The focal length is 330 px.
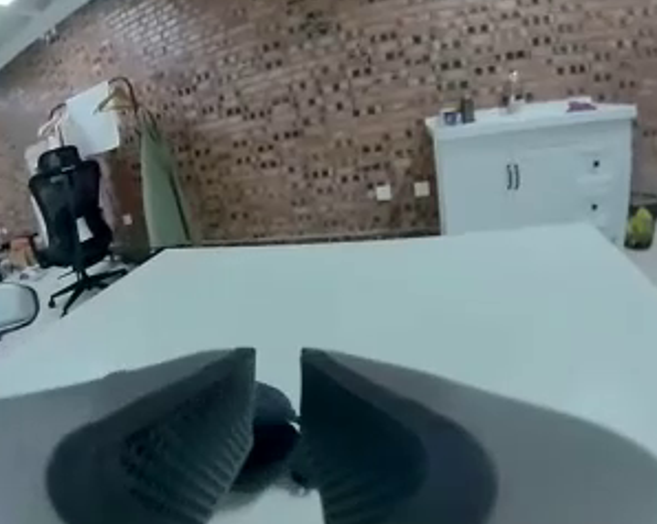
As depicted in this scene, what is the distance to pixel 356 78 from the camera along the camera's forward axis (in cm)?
179.2

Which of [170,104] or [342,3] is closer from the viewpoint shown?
[342,3]

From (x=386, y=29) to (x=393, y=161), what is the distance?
0.790 m

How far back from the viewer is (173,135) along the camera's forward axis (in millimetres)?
2216

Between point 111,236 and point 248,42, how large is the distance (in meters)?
1.642

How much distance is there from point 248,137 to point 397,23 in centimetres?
121.1

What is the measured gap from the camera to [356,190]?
2.120 metres

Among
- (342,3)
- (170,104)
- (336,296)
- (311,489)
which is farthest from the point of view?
(170,104)

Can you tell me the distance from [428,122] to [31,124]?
3885 millimetres

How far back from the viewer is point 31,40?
204.6 centimetres

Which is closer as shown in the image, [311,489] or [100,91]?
[311,489]

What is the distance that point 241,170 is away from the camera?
222.9cm

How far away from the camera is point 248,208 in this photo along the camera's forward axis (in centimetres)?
235.9

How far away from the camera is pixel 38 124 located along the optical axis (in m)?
2.493

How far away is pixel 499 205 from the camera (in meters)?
1.524

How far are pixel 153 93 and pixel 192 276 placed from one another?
90.46 inches

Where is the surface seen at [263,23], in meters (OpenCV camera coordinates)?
(-0.373, -1.492, 1.719)

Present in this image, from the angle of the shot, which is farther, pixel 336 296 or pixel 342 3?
pixel 342 3

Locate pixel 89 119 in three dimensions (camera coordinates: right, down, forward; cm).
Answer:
(-168.4, -95.5, 183.2)

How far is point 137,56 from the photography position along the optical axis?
1965 mm

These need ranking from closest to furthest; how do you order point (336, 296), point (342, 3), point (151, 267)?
1. point (336, 296)
2. point (151, 267)
3. point (342, 3)

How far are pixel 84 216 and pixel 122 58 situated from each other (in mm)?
1356

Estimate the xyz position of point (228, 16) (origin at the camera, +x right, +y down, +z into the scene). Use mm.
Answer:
(-622, -1594, 1729)
